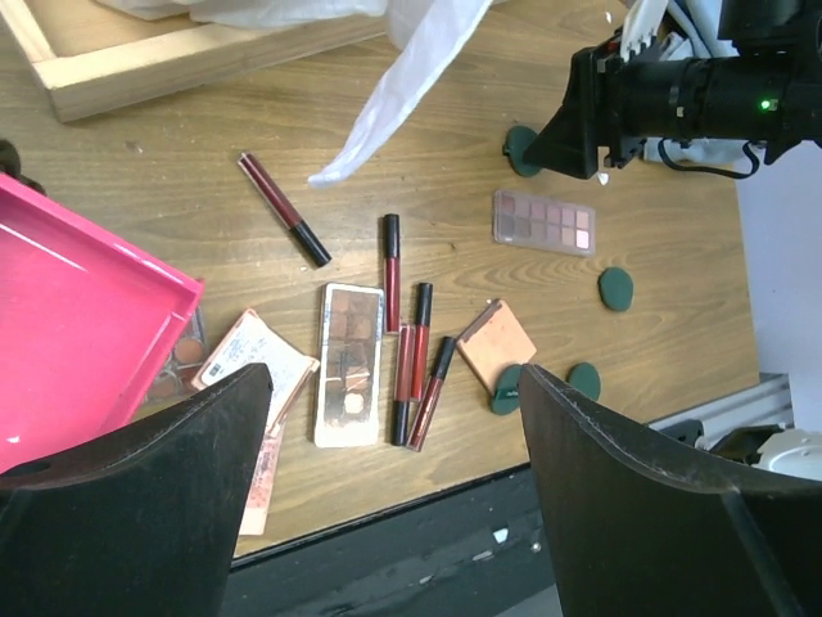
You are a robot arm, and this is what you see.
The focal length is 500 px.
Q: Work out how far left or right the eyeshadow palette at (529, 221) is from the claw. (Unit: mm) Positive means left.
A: -123
